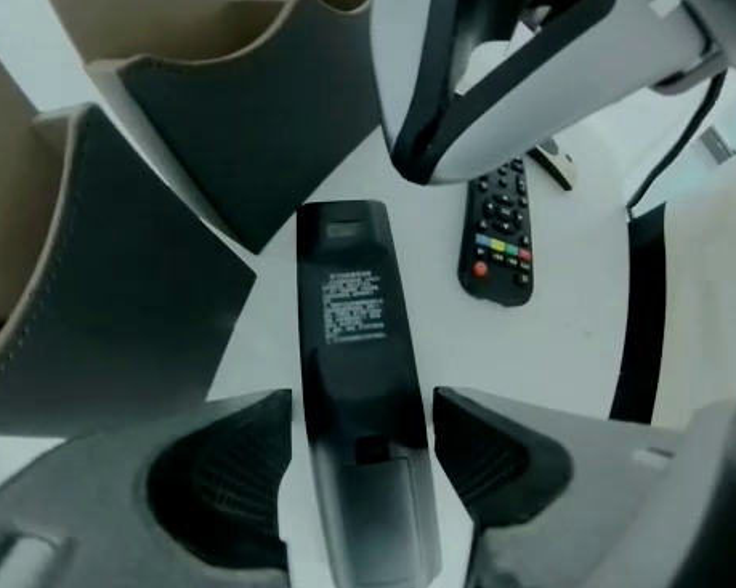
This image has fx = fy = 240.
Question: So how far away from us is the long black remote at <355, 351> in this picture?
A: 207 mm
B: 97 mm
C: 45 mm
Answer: B

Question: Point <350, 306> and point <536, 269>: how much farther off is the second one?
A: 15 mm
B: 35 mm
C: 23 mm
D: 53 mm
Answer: B

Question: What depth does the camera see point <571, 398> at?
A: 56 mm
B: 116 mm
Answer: B

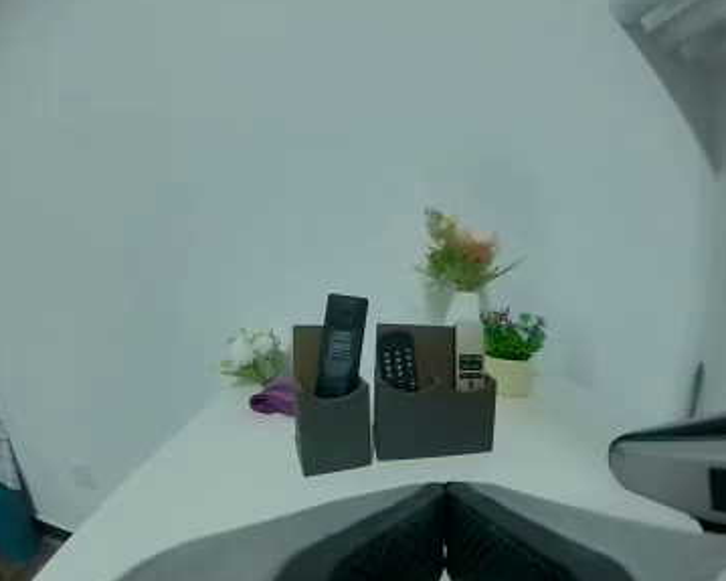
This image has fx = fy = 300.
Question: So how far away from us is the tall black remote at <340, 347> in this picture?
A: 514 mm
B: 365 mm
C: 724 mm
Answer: B

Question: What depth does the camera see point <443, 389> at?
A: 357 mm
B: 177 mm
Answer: A

